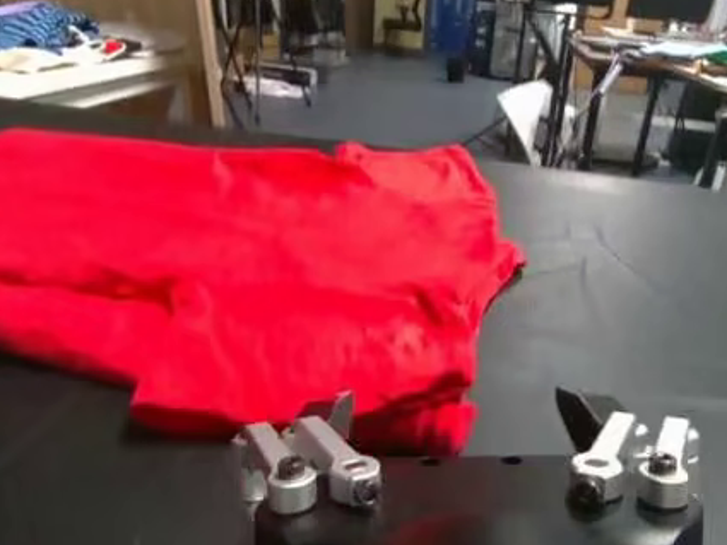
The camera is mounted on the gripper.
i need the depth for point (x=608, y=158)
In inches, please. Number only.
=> 130.1
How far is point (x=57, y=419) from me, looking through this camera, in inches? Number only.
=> 10.3
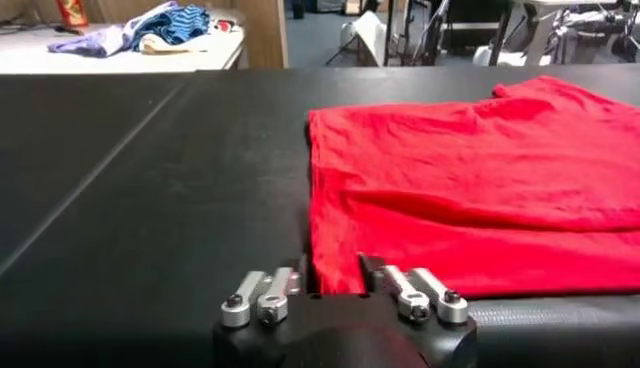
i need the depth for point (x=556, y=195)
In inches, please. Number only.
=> 11.8
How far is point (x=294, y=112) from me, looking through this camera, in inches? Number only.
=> 19.8
